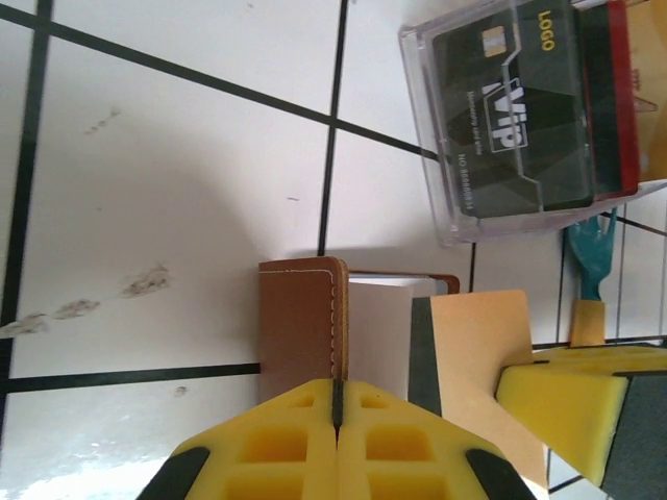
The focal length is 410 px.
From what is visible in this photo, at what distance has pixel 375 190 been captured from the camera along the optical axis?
0.606ft

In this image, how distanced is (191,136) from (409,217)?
0.105 m

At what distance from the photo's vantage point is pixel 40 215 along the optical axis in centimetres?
11.5

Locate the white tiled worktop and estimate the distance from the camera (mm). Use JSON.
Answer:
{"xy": [156, 208], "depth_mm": 132}

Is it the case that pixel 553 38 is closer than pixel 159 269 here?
No

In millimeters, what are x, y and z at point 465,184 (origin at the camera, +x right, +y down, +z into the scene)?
(65, -33, 201)

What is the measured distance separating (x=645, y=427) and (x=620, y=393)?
1.2 centimetres

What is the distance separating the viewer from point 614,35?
0.607 feet

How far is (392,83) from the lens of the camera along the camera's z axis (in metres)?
0.189

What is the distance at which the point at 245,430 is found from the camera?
70 mm

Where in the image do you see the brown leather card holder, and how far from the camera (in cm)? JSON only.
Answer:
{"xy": [302, 313], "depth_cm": 11.9}

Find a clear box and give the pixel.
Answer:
[448, 177]

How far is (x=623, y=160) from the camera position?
19.5cm

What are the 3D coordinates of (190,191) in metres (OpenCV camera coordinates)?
(-0.047, -0.021, 0.138)

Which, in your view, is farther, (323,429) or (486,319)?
(486,319)

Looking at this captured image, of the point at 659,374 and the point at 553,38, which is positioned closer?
the point at 659,374

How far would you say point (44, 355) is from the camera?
0.116 m

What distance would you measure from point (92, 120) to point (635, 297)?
0.419 m

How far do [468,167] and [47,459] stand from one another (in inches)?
7.72

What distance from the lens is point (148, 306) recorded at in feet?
0.431

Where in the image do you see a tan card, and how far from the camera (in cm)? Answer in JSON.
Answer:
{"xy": [485, 365], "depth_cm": 15.6}
